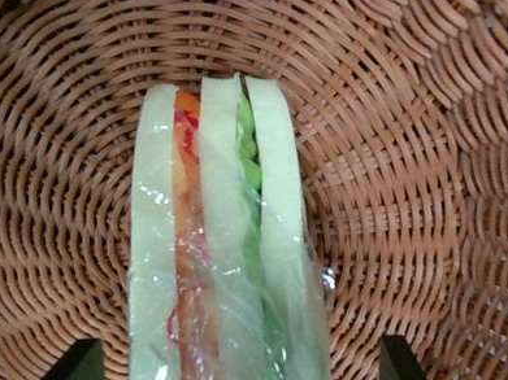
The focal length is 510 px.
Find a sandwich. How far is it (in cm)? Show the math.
Location: (229, 313)
Edges: (129, 284), (320, 284)
Size in the image = 320 - 129 = 191 px
Real size ≈ 5.3 cm
Distance from the camera = focal length × real size / size in the image = 510 × 5.3 / 191 = 14.2 cm
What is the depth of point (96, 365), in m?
0.140
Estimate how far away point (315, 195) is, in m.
0.197
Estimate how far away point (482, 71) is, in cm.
16.5
